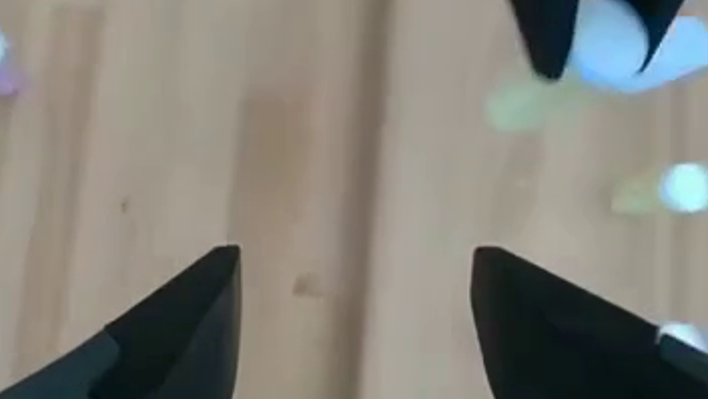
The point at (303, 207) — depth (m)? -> 0.426
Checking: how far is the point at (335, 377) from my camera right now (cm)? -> 42.0
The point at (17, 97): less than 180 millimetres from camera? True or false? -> false
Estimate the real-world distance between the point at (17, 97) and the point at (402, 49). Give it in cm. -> 24.5
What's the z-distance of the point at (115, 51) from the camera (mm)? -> 407
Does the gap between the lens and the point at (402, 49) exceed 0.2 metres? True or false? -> true
